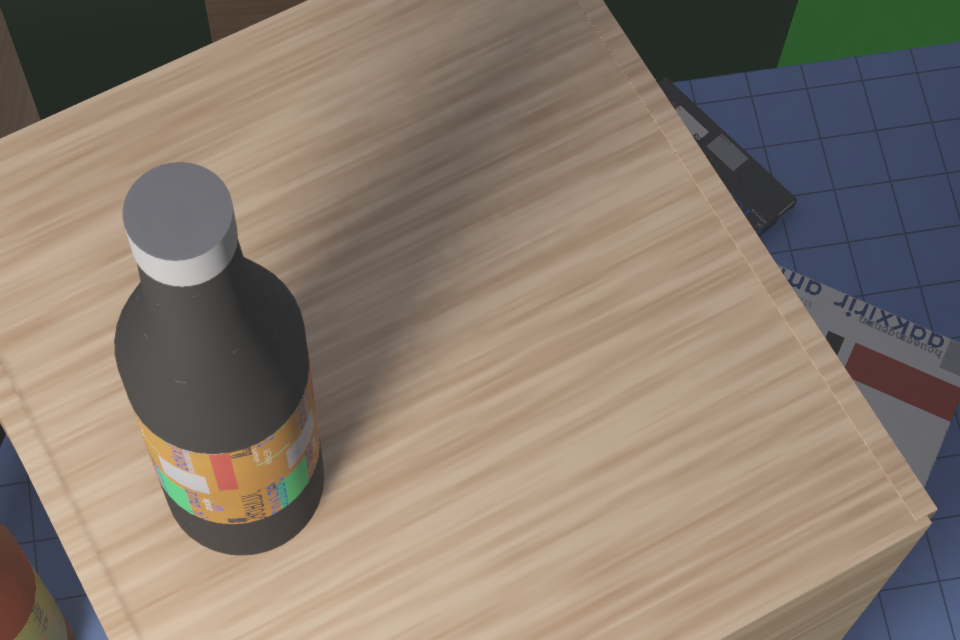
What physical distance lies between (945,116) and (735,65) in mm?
704

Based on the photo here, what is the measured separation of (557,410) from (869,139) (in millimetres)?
707

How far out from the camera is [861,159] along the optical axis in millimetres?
1424

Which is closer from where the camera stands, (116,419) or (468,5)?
(116,419)

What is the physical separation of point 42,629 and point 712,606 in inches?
20.92

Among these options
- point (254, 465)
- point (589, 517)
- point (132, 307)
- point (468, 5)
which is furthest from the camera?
point (468, 5)

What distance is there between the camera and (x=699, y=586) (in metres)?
0.76

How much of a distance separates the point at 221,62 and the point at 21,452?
0.18 meters

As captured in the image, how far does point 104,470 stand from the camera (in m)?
0.77

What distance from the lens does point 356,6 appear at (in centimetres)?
85.3

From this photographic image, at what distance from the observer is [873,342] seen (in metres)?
1.30

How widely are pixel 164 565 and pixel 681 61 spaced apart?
1427 mm

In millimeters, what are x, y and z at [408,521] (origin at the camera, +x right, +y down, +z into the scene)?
(-27, 75, 767)

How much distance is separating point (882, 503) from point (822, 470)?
0.03m

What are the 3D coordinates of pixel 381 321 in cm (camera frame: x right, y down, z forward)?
(-3.8, 0.1, 79.8)

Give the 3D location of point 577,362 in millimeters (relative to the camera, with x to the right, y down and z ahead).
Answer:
(38, 16, 794)

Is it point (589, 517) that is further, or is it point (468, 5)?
point (468, 5)

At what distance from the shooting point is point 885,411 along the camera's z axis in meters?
1.28

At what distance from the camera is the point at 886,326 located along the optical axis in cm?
130.2

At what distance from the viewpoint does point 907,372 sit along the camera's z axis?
1290mm

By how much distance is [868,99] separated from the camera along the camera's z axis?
1.44 metres

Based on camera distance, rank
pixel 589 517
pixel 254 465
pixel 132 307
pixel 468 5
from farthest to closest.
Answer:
pixel 468 5 > pixel 589 517 > pixel 254 465 > pixel 132 307

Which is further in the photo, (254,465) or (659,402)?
(659,402)
